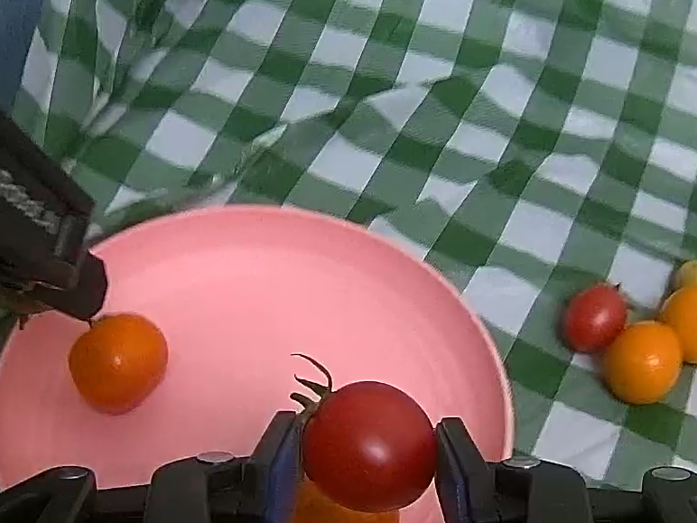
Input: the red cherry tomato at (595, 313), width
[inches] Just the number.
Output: 1.4
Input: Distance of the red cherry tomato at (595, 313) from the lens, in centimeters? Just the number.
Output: 30.2
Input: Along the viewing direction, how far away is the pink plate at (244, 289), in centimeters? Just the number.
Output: 29.9
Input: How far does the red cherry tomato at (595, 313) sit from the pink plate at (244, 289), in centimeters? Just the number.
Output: 16.1
